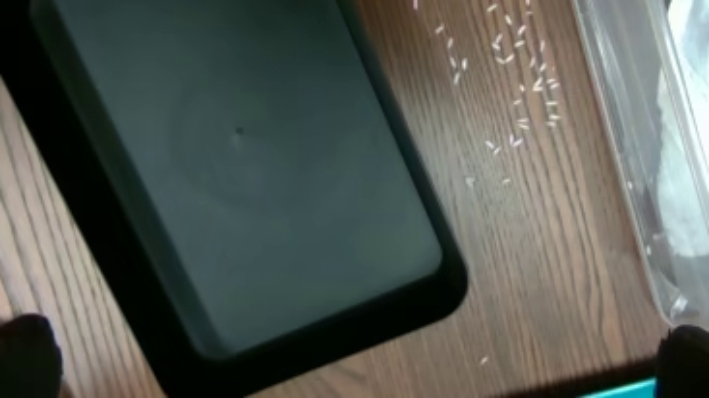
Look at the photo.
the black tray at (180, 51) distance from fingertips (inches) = 11.9
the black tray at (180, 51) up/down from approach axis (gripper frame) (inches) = down: 1.9
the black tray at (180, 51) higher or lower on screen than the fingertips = higher
